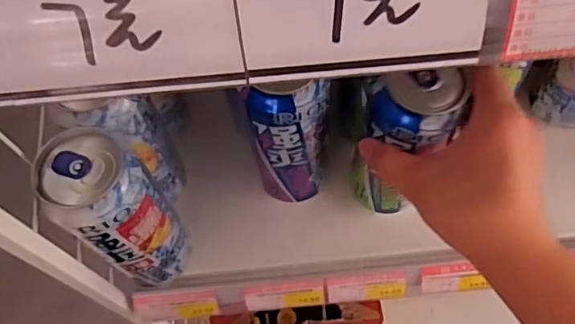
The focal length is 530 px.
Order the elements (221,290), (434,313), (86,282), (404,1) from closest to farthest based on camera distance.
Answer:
(404,1) < (86,282) < (221,290) < (434,313)

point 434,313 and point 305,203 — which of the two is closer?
point 305,203

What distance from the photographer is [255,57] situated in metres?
0.156

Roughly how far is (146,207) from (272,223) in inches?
6.19

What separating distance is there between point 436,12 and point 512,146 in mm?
181

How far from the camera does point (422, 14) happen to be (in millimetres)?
150

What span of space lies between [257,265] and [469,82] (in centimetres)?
24.7

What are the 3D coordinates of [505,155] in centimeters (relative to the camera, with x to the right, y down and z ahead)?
(12.8, -0.4, 30.3)

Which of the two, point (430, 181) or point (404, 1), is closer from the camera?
point (404, 1)

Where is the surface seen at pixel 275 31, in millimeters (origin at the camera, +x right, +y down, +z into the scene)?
(-3, -37, 152)

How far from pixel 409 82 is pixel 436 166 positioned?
0.180 feet

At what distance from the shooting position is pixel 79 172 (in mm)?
317

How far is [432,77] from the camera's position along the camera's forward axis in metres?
0.330

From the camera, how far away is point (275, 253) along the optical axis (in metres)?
0.475

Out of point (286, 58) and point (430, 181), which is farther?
point (430, 181)

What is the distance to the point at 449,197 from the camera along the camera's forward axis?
318 millimetres

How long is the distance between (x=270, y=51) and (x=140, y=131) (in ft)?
0.782

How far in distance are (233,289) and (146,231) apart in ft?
0.419

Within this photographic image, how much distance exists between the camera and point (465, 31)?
15.3 centimetres

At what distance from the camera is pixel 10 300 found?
92.1 cm

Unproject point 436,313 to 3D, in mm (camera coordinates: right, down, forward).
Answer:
(224, 226, 773)

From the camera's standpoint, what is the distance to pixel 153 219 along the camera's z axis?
1.188 ft

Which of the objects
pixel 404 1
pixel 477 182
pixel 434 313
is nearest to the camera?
pixel 404 1
